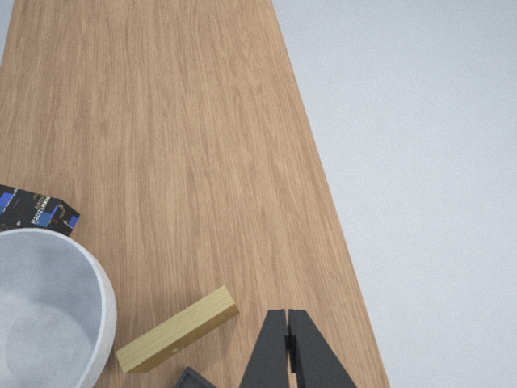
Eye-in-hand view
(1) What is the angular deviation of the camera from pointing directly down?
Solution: around 27 deg
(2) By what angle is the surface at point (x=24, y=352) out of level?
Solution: around 0 deg
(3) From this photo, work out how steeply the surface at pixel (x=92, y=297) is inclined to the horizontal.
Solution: around 39 deg
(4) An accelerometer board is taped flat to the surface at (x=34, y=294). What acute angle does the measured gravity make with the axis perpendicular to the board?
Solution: around 37 deg
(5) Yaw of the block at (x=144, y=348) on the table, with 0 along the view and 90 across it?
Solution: around 63 deg
